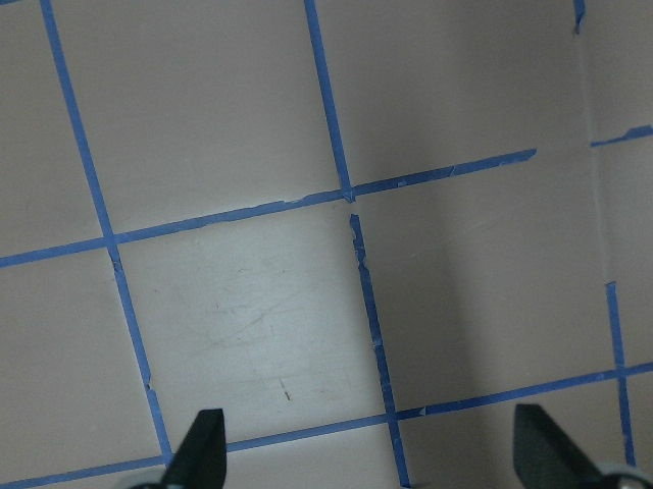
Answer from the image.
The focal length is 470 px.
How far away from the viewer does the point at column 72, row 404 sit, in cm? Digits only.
49
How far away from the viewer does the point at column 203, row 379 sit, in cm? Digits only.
49
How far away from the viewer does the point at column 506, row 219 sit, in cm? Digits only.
47
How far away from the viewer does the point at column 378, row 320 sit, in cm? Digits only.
48
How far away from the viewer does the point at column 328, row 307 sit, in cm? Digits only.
48
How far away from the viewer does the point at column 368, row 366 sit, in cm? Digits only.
49
